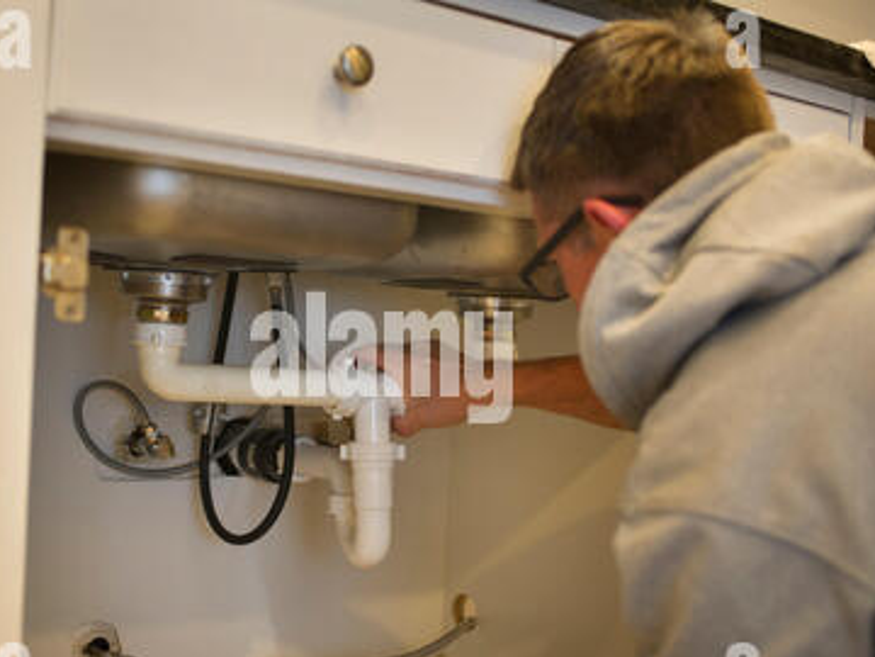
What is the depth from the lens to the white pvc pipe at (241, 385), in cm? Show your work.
Opposite edges: (135, 325), (391, 545)
Physical size across the view: about 35.2 cm
Size in pixels = sqrt((391 - 135)^2 + (545 - 325)^2) = 338 px
Focal length: about 950 px
Distance from the camera = focal length * physical size / size in pixels = 950 * 35.2 / 338 = 98.9 cm
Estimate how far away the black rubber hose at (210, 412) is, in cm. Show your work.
Opposite edges: (238, 273), (214, 534)
Physical size across the view: about 30.6 cm
Size in pixels = sqrt((238 - 214)^2 + (534 - 273)^2) = 262 px
Distance from the camera = focal length * physical size / size in pixels = 950 * 30.6 / 262 = 111.0 cm
